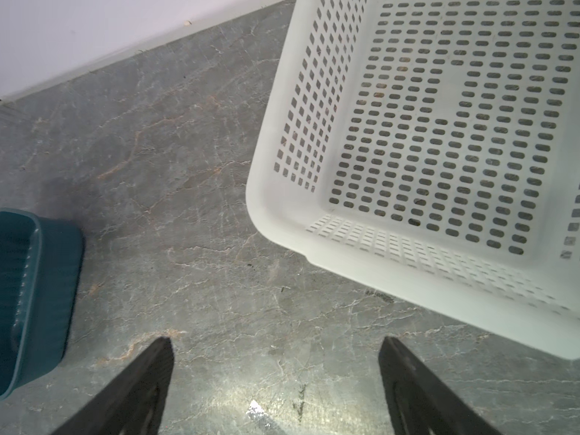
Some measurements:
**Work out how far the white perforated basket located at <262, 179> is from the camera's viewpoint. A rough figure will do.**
8 inches

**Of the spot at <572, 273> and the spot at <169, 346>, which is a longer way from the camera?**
the spot at <572, 273>

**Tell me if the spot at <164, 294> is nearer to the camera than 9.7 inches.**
nope

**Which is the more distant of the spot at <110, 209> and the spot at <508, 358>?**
the spot at <110, 209>

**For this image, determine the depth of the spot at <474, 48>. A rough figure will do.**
10 inches

